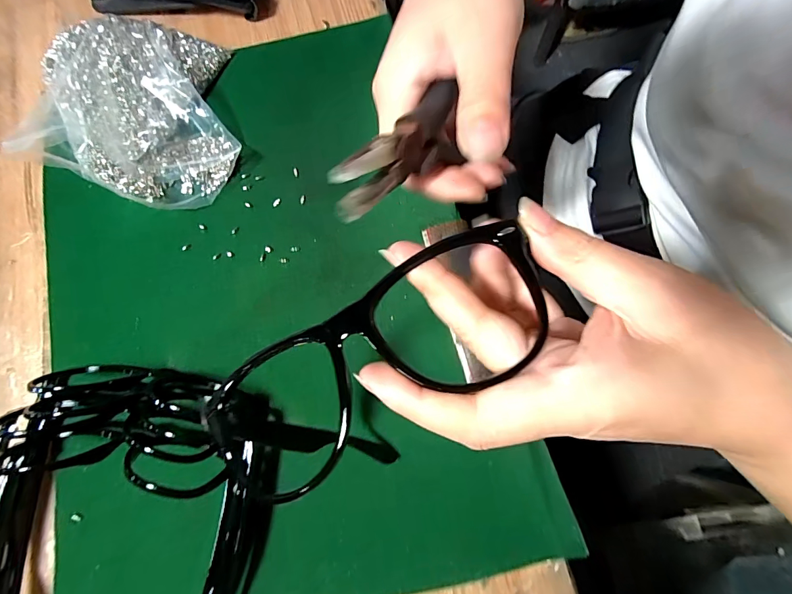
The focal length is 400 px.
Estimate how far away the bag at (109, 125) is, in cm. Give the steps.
Endpoints: (42, 70), (242, 148)
Real span ~ 17.2 cm
Span in pixels = sqrt((242 - 42)**2 + (148 - 70)**2) = 215 px
Distance from the camera = focal length * real span / span in pixels = 400 * 17.2 / 215 = 32.0 cm
